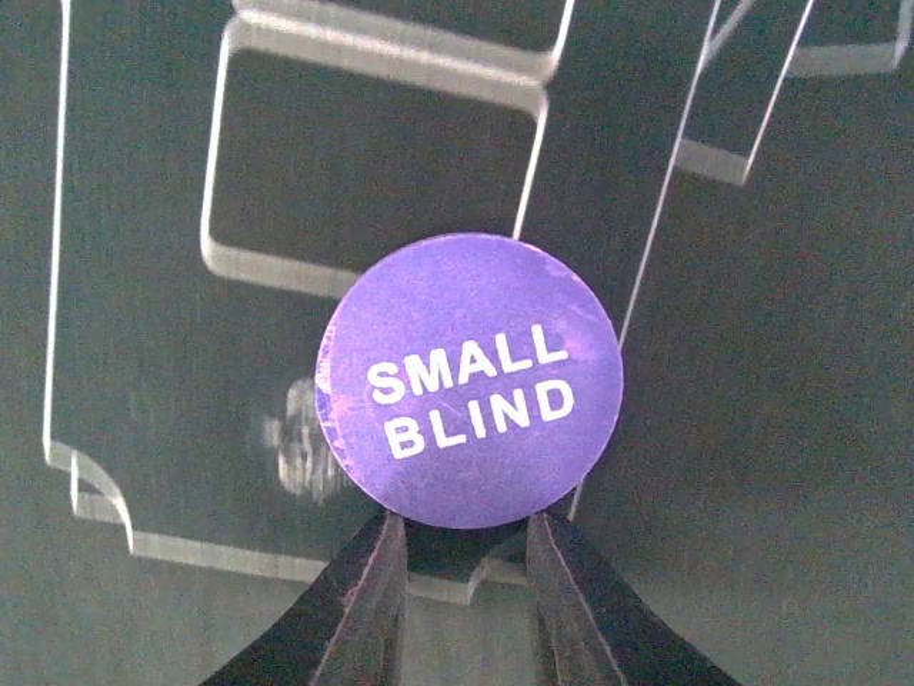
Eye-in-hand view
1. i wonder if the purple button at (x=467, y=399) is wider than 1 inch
yes
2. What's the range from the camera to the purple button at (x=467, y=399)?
3.2 inches
